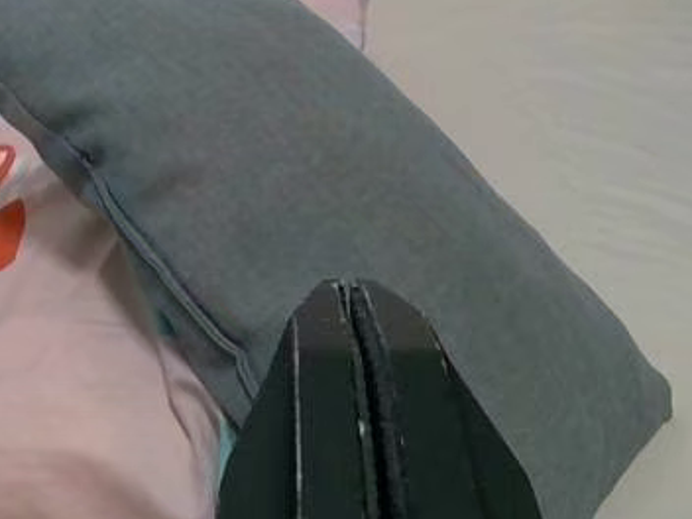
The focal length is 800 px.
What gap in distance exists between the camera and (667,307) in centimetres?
58.1

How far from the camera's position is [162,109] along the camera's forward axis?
1.124 feet

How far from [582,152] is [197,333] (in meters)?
0.493

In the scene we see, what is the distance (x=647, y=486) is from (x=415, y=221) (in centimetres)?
22.6

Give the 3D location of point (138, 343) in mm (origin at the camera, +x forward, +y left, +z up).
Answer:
(401, 107, -42)

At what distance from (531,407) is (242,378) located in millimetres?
125

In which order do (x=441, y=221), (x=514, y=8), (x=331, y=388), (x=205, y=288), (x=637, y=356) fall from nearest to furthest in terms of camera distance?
(x=331, y=388) → (x=205, y=288) → (x=441, y=221) → (x=637, y=356) → (x=514, y=8)

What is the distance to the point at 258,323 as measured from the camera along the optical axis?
326 millimetres

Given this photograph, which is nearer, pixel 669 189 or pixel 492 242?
pixel 492 242

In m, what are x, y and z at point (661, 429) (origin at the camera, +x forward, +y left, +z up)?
(0.499, -0.188, -0.101)

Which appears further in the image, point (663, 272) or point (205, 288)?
point (663, 272)

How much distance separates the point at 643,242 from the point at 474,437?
1.957 feet

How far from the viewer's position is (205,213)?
0.333 m

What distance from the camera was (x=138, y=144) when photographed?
1.098 feet

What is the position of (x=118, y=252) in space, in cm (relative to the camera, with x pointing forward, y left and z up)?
(43.0, 12.7, 0.4)

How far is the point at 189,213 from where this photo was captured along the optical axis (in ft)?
1.090

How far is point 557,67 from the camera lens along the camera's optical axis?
828 mm

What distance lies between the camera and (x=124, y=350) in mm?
398

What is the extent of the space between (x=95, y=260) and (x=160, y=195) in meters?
0.118

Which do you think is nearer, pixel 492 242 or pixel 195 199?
pixel 195 199

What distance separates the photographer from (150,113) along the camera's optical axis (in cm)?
34.0

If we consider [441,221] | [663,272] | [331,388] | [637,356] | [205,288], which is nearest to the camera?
[331,388]

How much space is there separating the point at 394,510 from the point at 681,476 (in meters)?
0.457
